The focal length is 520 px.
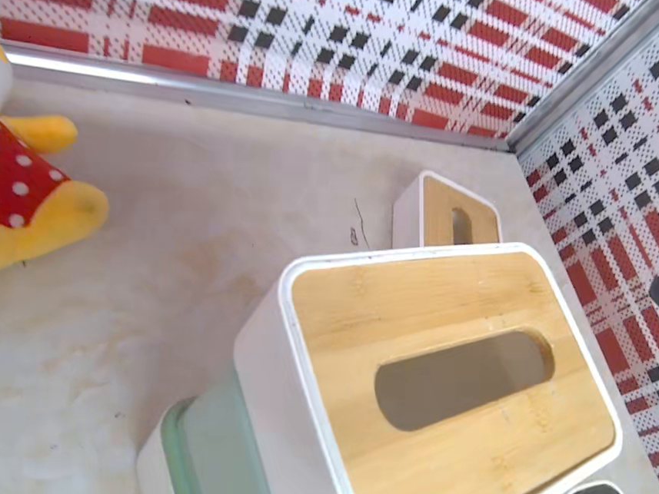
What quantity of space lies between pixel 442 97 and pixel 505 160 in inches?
5.74

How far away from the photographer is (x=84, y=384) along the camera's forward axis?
40.1cm

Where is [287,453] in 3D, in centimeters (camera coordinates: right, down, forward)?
(-1.6, 7.7, 20.6)

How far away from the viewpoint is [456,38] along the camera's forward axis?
2.253 feet

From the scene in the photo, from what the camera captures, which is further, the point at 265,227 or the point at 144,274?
the point at 265,227

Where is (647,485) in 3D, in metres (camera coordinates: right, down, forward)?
(0.429, 0.302, 0.619)

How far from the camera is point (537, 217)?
786 mm

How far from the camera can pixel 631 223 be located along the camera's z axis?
0.732m

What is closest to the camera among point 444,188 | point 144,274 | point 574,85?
point 144,274

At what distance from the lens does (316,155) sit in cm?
62.8

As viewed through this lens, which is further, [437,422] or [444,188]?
[444,188]

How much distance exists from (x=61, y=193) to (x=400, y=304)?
0.277 m

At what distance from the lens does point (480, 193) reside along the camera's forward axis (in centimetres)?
74.5

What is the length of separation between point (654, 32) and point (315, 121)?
49.6cm

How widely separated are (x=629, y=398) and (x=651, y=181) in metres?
0.313

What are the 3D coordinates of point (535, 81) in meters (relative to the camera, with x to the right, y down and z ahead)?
(0.324, -0.241, 0.792)

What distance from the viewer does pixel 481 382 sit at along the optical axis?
0.760 ft

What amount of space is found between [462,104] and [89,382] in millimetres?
617

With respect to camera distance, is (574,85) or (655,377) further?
(574,85)

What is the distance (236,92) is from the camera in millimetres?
627

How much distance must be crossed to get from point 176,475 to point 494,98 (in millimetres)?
693

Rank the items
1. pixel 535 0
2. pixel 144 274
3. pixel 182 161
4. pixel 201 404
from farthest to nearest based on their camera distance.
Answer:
pixel 535 0 → pixel 182 161 → pixel 144 274 → pixel 201 404

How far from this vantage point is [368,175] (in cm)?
65.3
